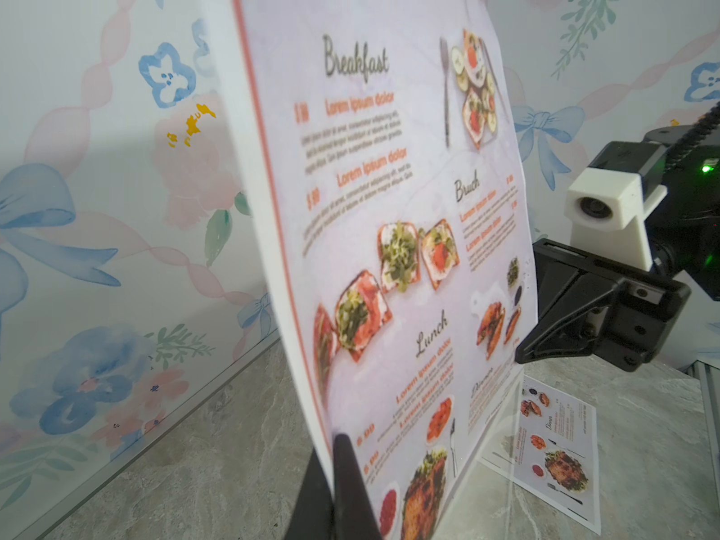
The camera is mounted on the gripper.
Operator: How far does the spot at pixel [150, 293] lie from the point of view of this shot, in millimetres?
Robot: 404 mm.
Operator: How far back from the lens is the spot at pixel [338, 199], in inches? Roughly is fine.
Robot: 3 in.
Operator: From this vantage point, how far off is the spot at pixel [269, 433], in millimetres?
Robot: 489 mm.
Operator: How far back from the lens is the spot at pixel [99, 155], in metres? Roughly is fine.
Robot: 0.30 m.
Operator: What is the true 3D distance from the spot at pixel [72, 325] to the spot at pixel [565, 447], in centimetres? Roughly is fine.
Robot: 75 cm.
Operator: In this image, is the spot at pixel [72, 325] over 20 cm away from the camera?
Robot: Yes.
